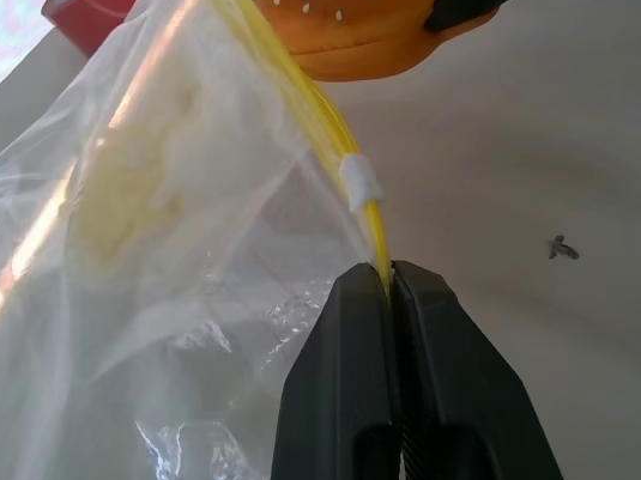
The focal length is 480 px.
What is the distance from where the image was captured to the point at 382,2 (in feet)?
0.40

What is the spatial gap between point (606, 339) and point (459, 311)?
0.06 m

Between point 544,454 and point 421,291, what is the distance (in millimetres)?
29

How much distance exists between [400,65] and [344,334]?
0.09m

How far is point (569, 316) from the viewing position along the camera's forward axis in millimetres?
112

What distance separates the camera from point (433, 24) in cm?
12.7

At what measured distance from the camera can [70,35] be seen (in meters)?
0.41

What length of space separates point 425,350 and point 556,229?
0.08m

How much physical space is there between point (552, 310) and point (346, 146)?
0.07m

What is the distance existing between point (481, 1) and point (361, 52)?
0.04 meters

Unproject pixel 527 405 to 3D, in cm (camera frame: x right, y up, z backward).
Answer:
(2.7, -2.2, -6.0)

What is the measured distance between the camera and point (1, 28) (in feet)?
2.35

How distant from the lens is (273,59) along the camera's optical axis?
0.450ft

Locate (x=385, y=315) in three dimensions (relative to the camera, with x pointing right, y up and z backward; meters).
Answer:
(0.010, -0.012, -0.074)

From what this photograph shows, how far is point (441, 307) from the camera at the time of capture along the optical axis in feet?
0.24

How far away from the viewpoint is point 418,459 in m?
0.07

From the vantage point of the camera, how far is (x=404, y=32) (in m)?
0.12

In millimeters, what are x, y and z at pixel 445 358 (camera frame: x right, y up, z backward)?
(17, -16, -65)
